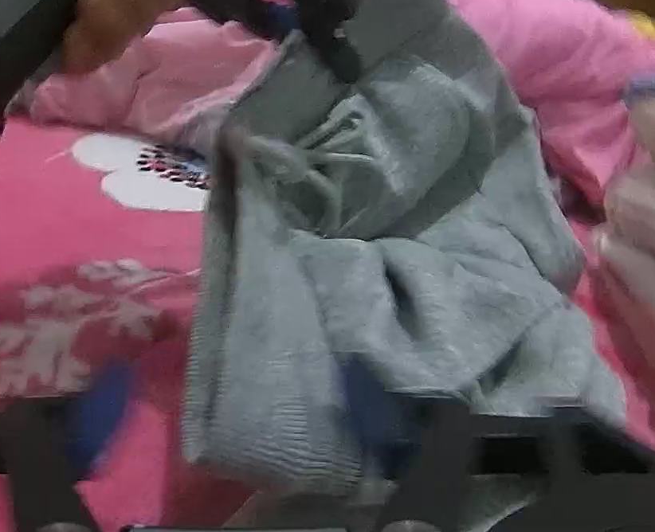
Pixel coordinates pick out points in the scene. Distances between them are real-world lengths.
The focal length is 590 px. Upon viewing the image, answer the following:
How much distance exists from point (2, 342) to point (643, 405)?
390 mm

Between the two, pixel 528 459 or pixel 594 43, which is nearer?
pixel 528 459

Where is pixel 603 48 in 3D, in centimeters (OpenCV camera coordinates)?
(35.8, -25.9, 65.7)

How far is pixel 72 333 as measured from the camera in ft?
0.83

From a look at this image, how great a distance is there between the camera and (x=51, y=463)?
69 millimetres

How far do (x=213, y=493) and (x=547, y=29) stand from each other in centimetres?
65.5

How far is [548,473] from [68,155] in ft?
1.76

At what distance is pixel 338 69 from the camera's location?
10.37 inches

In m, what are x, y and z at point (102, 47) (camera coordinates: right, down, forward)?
(-0.076, -0.075, 0.184)

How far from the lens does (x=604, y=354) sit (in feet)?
1.41

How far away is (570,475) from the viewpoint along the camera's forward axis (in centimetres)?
7.2

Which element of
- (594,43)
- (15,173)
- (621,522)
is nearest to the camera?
(621,522)

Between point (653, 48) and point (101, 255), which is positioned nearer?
point (101, 255)

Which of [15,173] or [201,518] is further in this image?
[15,173]

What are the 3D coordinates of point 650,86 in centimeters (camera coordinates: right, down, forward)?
(27.9, -14.1, 43.4)

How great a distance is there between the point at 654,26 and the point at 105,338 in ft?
2.58

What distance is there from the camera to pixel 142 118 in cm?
56.0

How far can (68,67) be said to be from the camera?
184 mm

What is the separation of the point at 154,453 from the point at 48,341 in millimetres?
74

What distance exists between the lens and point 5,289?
27.2cm

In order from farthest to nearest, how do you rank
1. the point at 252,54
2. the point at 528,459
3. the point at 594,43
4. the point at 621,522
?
the point at 594,43
the point at 252,54
the point at 528,459
the point at 621,522

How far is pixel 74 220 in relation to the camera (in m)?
0.41

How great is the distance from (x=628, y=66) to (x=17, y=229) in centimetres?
70.3
